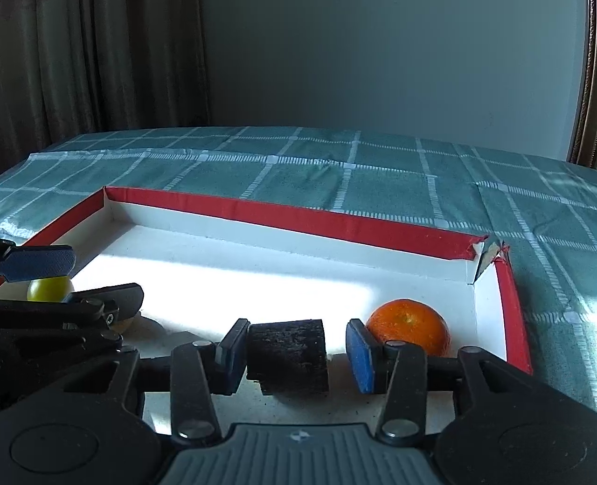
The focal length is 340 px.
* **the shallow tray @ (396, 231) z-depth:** 22.4cm.
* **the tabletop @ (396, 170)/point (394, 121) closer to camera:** The tabletop @ (396, 170).
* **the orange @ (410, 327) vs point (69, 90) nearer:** The orange @ (410, 327).
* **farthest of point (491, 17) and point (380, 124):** Point (380, 124).
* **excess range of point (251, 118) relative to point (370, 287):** 99.3cm.
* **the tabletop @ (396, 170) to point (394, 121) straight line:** 69.1cm.
